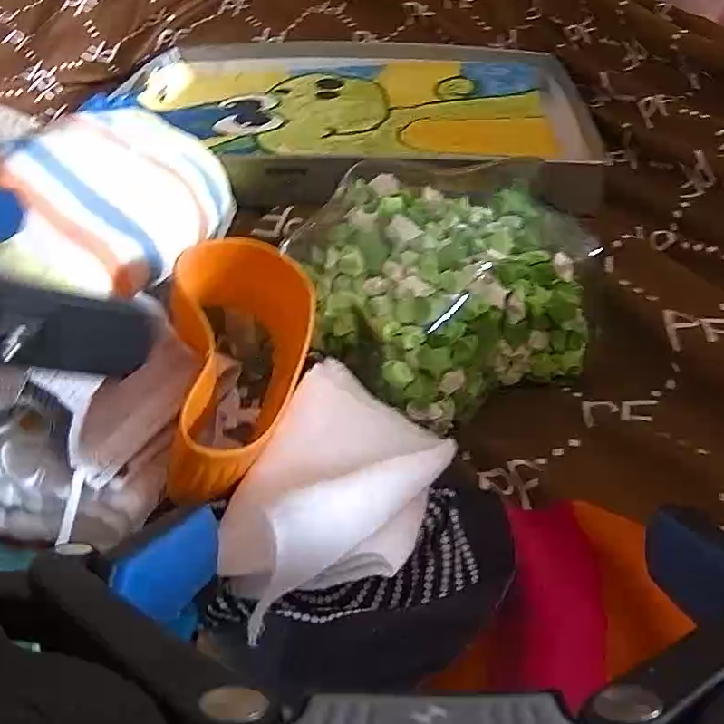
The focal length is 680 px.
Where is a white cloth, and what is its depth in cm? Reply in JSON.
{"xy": [333, 497], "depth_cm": 18.3}
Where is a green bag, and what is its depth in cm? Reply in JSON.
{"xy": [460, 289], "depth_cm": 27.7}
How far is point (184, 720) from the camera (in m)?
0.054
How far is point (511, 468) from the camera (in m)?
0.251
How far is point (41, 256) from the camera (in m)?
0.214
